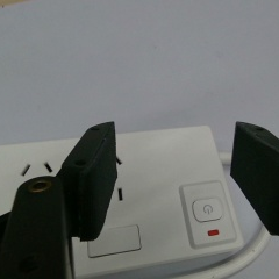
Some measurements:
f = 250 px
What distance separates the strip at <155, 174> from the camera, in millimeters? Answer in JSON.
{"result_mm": 162}
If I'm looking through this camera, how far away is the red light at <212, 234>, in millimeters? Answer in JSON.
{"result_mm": 147}
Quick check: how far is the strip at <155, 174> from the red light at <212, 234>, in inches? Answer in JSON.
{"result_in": 2}
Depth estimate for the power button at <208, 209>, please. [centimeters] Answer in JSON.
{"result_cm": 15}
